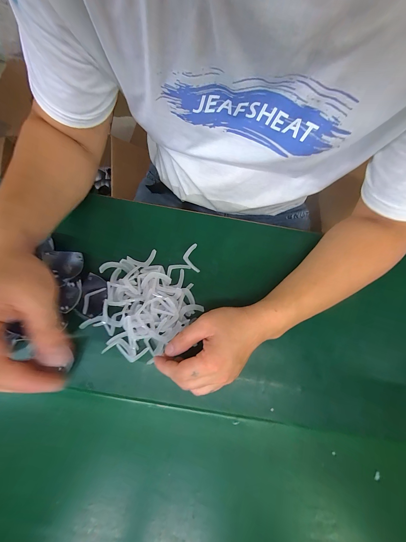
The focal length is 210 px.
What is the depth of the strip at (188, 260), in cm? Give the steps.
Edges: (194, 243), (197, 273)
Real size ≈ 4.8 cm
Apparent size = √((197 - 194)² + (273 - 243)²) = 30 px
Distance from the camera = focal length × real size / apparent size = 210 × 4.8 / 30 = 33.6 cm
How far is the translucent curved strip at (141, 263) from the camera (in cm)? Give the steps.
Edges: (127, 259), (156, 251)
Real size ≈ 4.9 cm
Apparent size = √((156 - 127)² + (259 - 251)²) = 30 px
Distance from the camera = focal length × real size / apparent size = 210 × 4.9 / 30 = 34.3 cm
